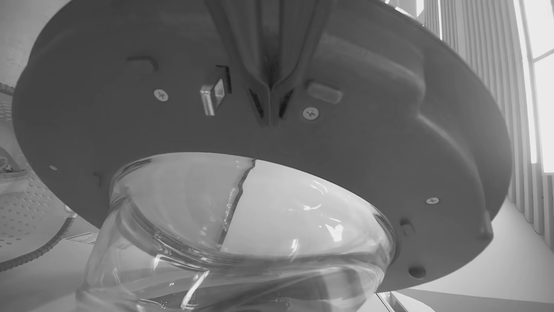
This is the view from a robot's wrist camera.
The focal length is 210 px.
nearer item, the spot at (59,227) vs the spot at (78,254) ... the spot at (59,227)
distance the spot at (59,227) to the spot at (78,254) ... 0.133 meters
